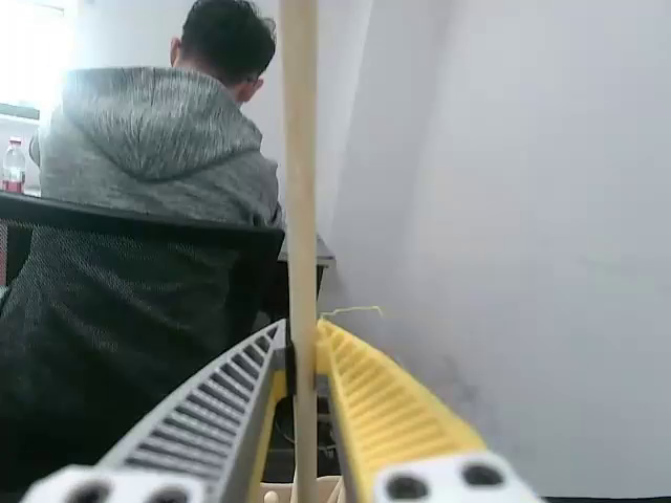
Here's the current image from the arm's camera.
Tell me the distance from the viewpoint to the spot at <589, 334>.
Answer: 31.6 in
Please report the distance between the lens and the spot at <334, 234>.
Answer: 65.9 in
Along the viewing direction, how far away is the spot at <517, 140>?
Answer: 38.3 in
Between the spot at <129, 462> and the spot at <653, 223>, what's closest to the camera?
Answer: the spot at <129, 462>
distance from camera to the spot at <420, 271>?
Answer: 50.0 in
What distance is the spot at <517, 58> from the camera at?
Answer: 38.6 in
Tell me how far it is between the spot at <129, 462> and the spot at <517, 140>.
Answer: 40.2 in
